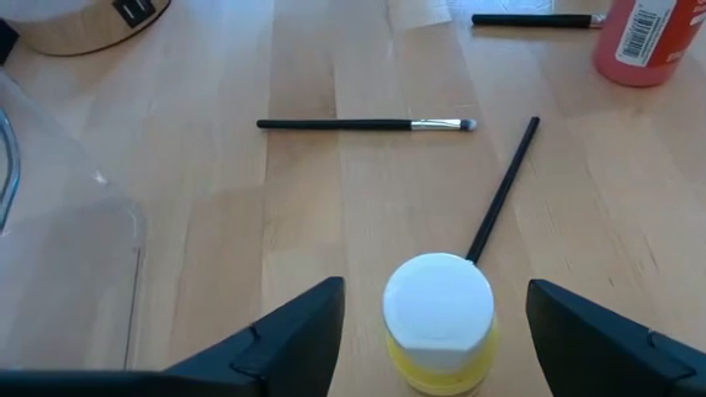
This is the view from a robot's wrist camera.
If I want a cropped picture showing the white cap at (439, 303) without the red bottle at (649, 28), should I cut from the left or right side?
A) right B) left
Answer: A)
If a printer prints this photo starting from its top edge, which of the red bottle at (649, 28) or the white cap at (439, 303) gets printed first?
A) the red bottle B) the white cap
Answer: A)
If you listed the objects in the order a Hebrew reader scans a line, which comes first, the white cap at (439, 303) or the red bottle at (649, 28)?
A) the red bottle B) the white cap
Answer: A)
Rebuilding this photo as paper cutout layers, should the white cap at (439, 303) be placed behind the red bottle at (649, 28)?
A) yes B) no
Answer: B)
